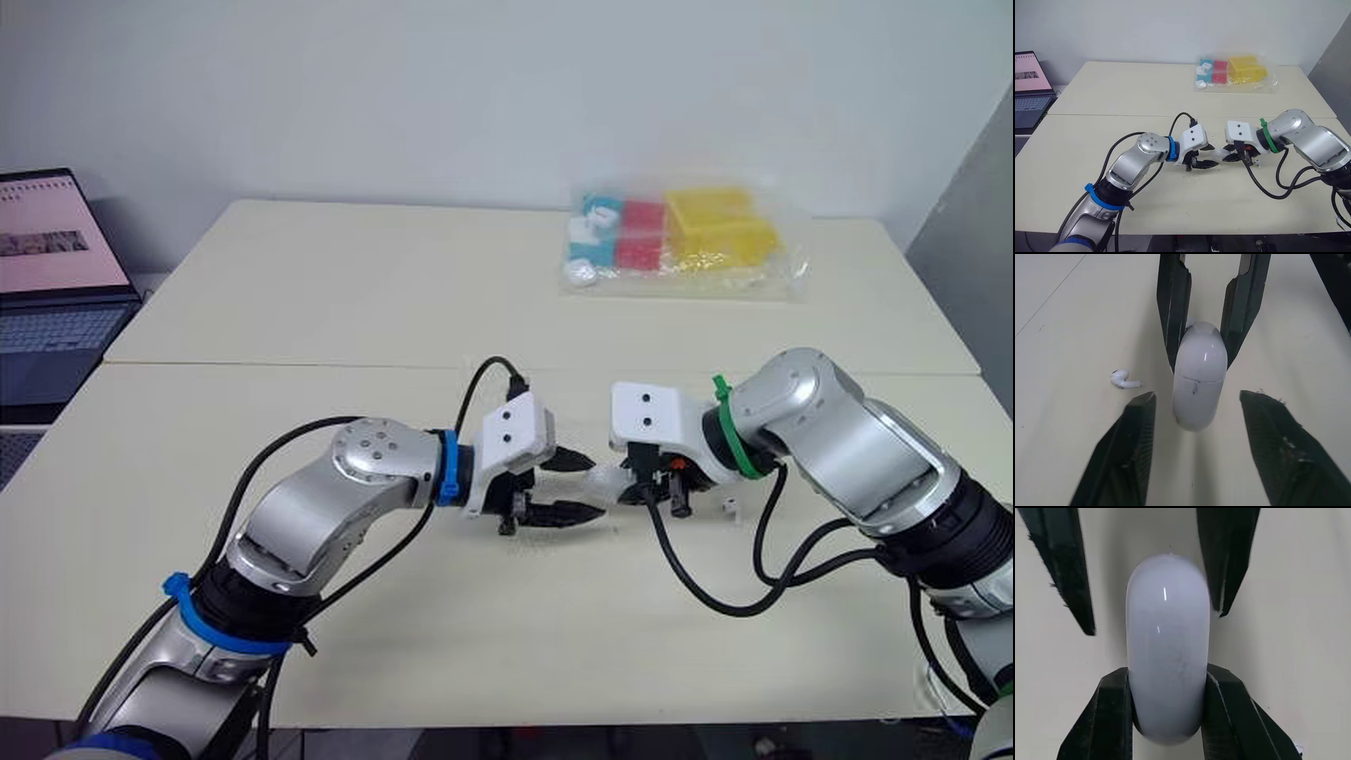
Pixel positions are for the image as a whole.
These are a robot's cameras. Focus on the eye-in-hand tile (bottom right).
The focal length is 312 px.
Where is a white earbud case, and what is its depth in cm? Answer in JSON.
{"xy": [1168, 651], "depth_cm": 7.3}
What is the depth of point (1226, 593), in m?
0.090
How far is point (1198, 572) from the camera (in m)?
0.081
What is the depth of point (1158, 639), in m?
0.073
